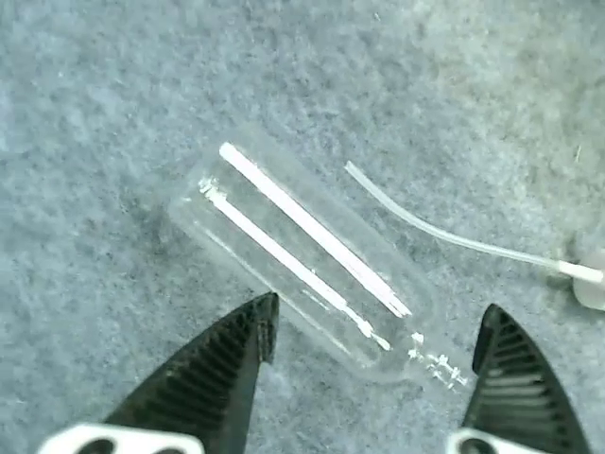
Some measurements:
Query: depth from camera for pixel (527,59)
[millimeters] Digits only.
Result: 173
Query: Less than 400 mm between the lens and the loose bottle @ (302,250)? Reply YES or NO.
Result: YES.
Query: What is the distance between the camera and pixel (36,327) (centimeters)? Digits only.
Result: 15.6
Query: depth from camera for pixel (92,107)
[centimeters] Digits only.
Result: 15.9
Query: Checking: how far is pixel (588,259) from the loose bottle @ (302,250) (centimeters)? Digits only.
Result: 11.7
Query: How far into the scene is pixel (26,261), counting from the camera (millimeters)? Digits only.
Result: 156
